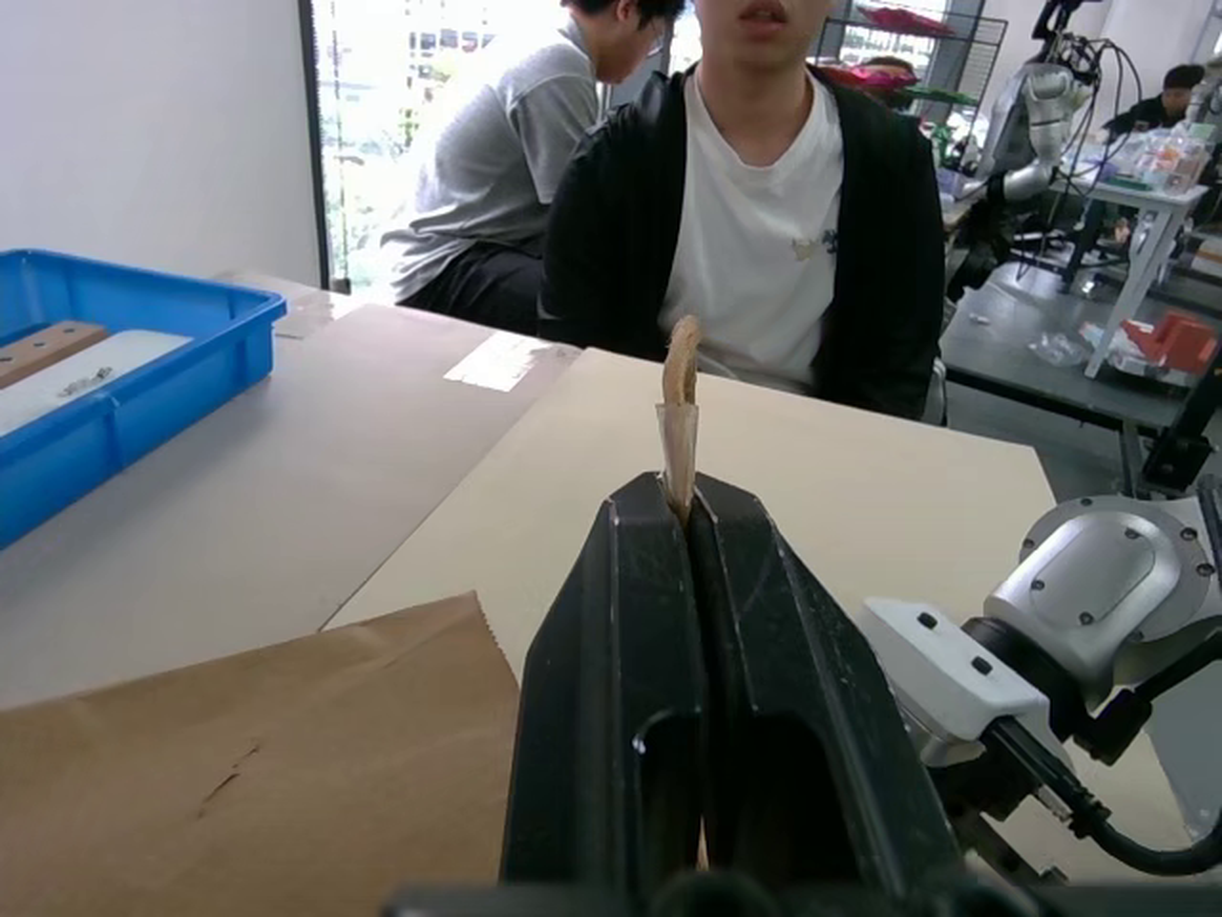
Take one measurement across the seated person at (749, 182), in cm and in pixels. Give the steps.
Real size ≈ 43.5 cm
Endpoints: (581, 145), (939, 225)
Size in pixels = √((939 − 581)² + (225 − 145)²) = 367 px
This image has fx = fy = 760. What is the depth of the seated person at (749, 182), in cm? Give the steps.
Depth = focal length × real size ÷ size in pixels = 760 × 43.5 ÷ 367 = 90.1 cm
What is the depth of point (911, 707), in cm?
21.9
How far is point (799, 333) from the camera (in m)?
0.924
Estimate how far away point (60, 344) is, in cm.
51.5
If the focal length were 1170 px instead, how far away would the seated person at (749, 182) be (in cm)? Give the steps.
Depth = focal length × real size ÷ size in pixels = 1170 × 43.5 ÷ 367 = 138.7 cm
